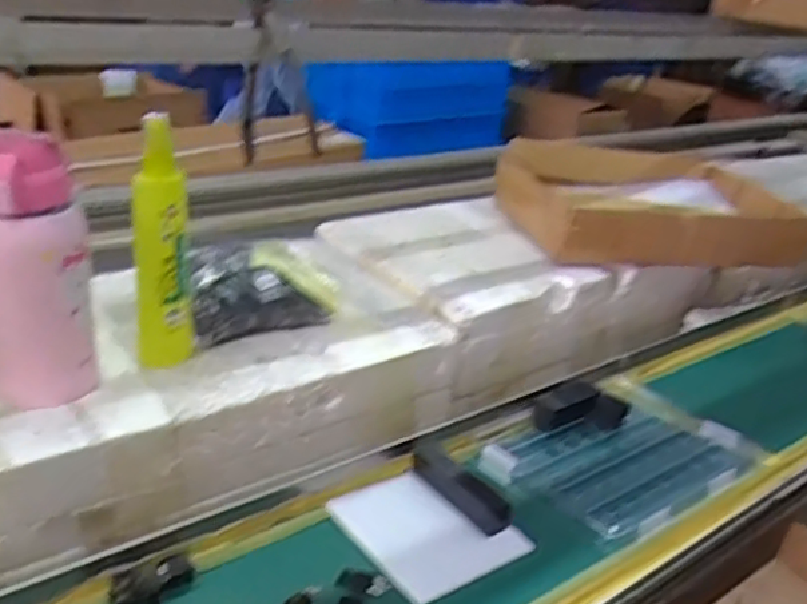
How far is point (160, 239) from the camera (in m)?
0.625
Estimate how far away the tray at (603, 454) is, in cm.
69.1
